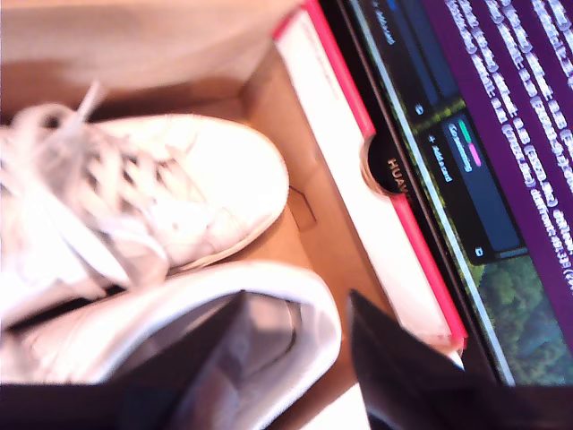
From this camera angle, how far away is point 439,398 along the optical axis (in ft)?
0.22

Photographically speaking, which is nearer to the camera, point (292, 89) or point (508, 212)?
point (508, 212)

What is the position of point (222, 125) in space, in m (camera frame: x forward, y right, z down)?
(0.268, -0.046, -0.059)

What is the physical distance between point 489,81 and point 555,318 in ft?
0.38

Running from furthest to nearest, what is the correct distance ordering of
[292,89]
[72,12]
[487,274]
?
[292,89], [487,274], [72,12]

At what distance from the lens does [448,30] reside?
20.2 cm

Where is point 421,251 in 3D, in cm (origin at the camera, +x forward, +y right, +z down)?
(22.9, 7.3, 2.0)

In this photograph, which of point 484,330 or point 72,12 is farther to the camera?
point 484,330

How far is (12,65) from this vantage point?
0.19m

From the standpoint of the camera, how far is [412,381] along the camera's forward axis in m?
0.08

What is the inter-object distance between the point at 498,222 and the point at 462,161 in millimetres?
35

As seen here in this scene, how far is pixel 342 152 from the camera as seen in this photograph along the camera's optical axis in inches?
10.09

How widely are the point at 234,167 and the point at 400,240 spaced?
11.6 centimetres

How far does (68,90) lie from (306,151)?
0.484ft

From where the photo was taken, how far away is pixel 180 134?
0.25m

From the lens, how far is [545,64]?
0.572ft

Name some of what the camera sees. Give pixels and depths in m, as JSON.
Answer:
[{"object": "red shoebox", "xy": [344, 90], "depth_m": 0.243}]

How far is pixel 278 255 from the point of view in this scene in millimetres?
304
